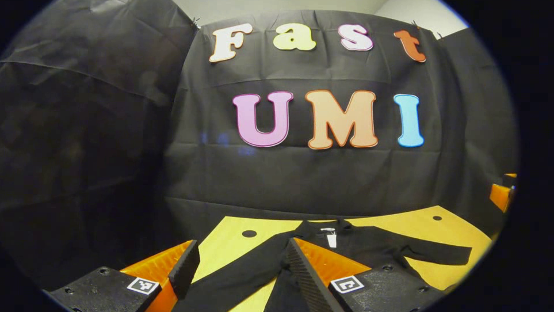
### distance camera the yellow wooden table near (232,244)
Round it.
about 49 cm

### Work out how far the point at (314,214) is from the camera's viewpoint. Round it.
about 84 cm

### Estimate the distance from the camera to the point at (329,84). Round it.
about 82 cm

